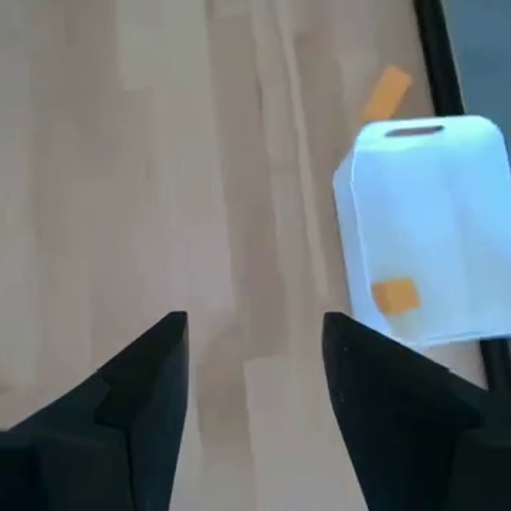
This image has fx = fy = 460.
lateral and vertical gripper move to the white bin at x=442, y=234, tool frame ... right by 9.3 inches and down by 3.7 inches
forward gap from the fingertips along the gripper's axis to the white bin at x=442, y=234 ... 14.4 inches
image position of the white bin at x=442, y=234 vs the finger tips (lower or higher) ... higher
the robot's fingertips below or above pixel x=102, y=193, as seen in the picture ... below
